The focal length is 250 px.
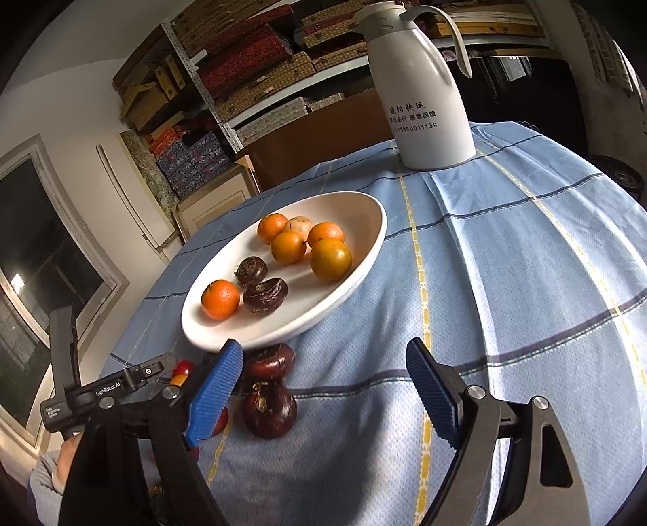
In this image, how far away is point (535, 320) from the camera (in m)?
0.120

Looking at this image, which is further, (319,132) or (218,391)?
(319,132)

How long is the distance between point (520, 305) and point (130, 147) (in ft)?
6.128

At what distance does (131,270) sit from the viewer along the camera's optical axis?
109.7 centimetres

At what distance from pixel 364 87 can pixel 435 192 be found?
1043 mm

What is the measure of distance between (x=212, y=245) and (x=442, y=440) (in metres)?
0.560

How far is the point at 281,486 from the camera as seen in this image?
11.3 cm

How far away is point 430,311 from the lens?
17.0cm

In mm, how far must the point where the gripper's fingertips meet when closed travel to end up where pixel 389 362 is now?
52

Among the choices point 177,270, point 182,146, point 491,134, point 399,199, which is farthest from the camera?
point 182,146

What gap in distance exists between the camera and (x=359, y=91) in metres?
0.963

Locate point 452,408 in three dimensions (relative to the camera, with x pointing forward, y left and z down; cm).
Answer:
(6.4, -4.1, 4.3)

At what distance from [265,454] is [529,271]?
238 millimetres

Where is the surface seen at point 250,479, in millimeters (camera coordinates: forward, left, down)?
(122, 52, 140)

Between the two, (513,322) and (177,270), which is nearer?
(513,322)

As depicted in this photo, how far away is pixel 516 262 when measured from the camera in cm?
15.9

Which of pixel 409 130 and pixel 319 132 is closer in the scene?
pixel 409 130

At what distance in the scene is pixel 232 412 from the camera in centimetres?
17.5

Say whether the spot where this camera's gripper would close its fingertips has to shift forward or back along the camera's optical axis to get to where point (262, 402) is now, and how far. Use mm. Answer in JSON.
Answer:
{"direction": "forward", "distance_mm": 23}

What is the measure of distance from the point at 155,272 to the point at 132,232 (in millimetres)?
285

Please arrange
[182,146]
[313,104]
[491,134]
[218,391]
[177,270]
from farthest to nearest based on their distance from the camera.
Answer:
[182,146]
[313,104]
[177,270]
[491,134]
[218,391]

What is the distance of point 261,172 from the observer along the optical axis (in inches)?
47.23

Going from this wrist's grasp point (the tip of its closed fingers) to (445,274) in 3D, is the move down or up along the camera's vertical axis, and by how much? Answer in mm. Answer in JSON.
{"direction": "up", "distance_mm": 38}

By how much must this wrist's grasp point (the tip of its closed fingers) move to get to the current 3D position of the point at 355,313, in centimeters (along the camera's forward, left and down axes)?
(7.5, -2.4, -0.5)

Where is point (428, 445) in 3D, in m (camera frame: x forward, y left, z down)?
(0.104, -0.056, 0.092)

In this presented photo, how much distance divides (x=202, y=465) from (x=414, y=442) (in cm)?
16.5

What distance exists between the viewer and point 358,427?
0.424 feet
